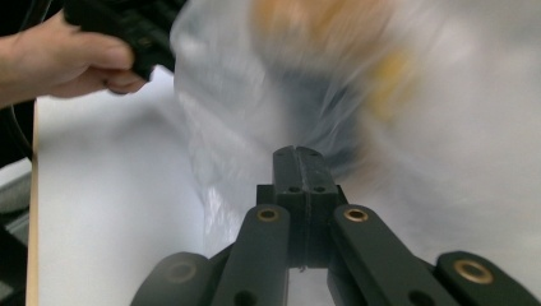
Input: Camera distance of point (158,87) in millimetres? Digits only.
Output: 325
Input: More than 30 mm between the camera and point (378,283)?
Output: Yes.
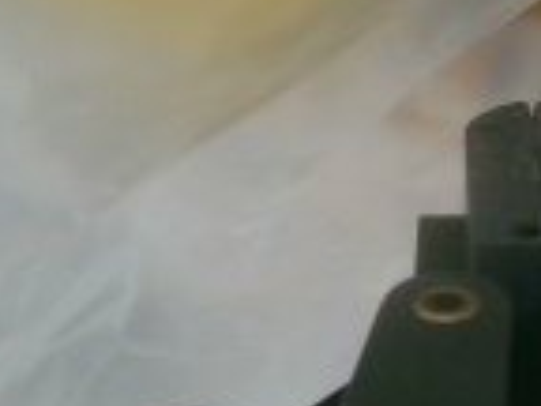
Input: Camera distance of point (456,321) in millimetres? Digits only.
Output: 67
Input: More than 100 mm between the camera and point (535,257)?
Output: No.
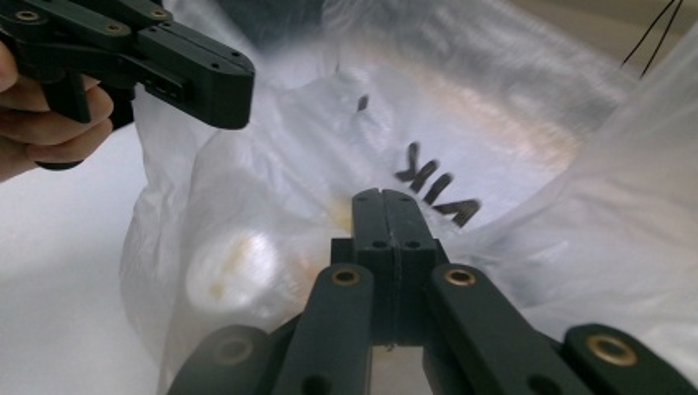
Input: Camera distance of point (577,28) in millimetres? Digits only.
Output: 1210
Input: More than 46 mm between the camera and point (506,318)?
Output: Yes.
